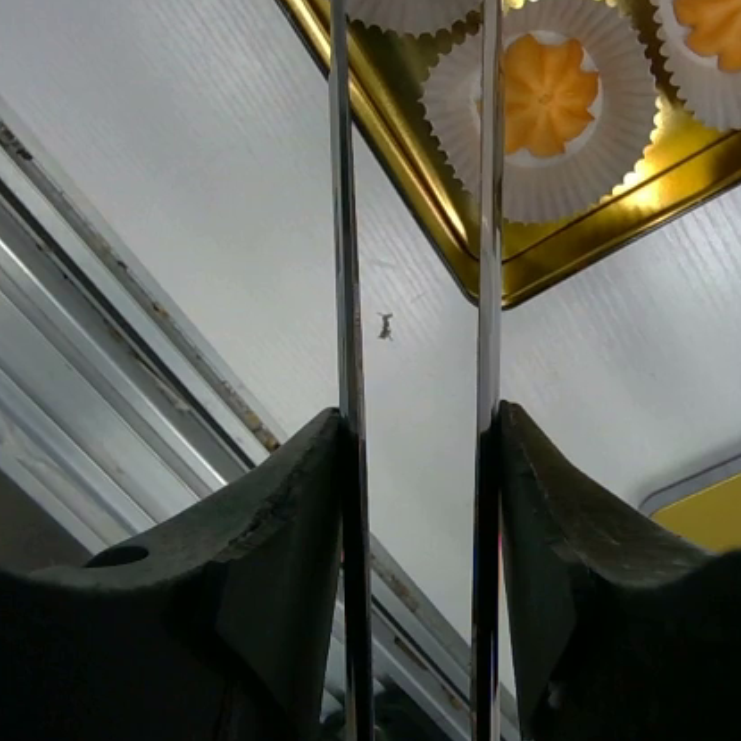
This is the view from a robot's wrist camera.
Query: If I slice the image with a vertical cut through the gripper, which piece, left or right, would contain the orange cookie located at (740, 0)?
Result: Right
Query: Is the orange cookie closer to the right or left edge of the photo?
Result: Right
